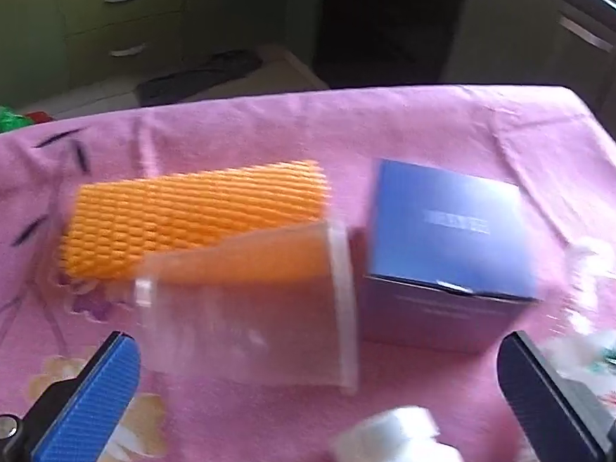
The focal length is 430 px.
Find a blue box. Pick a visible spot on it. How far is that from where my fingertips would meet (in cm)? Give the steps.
Where the fingertips would meet: at (316, 330), depth ≈ 13.1 cm
Blue box: at (448, 275), depth ≈ 17.8 cm
Ahead = object depth - fingertip depth = 17.8 - 13.1 = 4.7 cm
Right of the fingertips ≈ 5.6 cm
Down from the fingertips ≈ -1.0 cm
Distance = √(ahead² + right² + down²) = √(4.7² + 5.6² + (-1.0)²) = 7.4 cm
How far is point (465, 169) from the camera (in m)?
0.310
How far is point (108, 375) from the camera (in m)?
0.089
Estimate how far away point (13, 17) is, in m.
1.087
